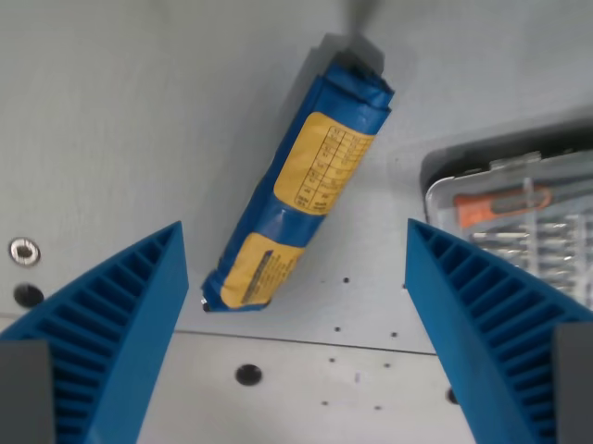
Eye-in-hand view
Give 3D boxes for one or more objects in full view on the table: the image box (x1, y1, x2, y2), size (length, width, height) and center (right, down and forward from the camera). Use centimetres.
- blue battery pack: [202, 55, 394, 311]; [14.6, 3.8, 3.0]; [-0.3, -1.5, 29.4] cm

